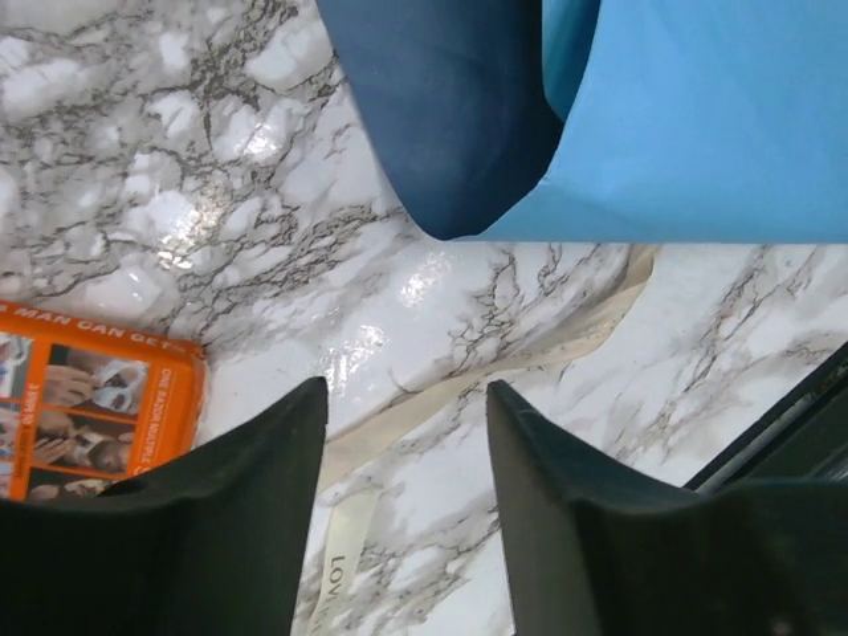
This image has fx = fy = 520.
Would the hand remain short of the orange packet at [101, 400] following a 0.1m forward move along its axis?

no

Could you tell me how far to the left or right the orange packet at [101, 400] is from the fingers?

left 0.142m

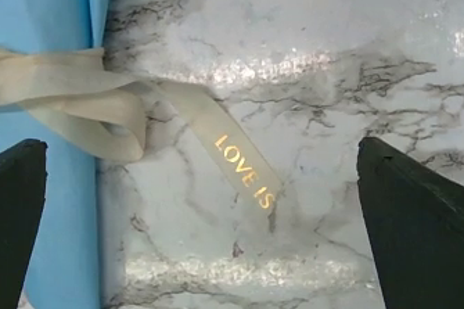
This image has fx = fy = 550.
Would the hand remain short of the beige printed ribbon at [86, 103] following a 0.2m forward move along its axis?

no

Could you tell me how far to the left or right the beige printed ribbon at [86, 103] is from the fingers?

left 0.073m

